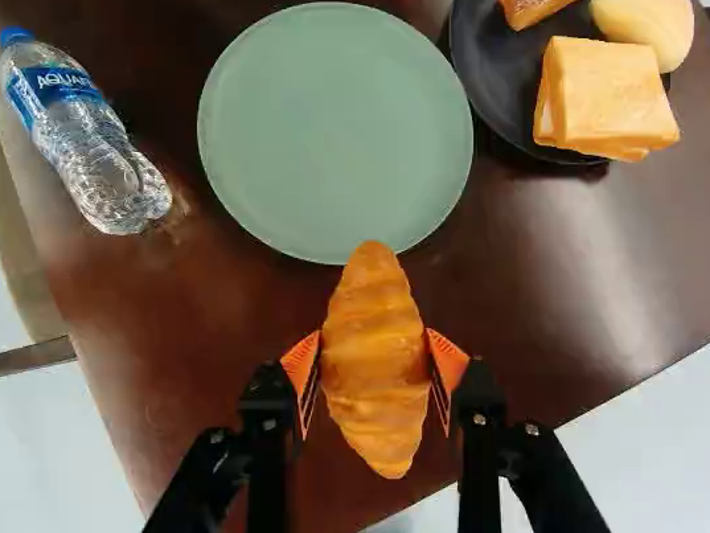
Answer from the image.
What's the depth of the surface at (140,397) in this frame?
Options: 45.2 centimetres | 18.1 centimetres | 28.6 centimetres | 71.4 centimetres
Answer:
28.6 centimetres
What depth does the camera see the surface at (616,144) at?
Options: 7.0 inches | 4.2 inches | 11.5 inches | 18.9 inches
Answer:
11.5 inches
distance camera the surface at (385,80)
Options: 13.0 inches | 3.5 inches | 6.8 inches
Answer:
13.0 inches
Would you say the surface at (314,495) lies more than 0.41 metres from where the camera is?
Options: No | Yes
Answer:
No
